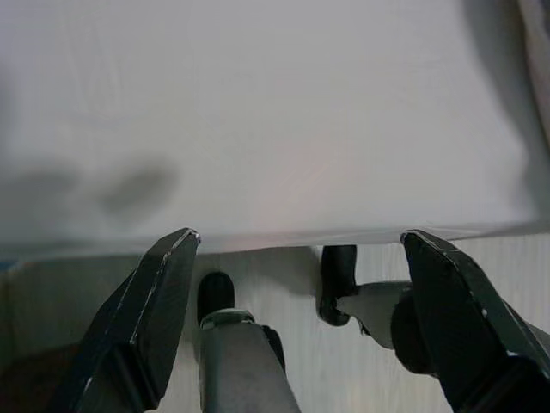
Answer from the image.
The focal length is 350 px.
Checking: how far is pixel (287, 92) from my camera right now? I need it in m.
Roughly 0.242 m

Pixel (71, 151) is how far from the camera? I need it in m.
Roughly 0.218 m

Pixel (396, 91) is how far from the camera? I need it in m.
Roughly 0.258 m

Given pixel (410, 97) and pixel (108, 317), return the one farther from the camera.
Pixel (410, 97)

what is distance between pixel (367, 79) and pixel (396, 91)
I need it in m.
Roughly 0.024 m

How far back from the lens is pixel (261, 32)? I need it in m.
Roughly 0.238 m

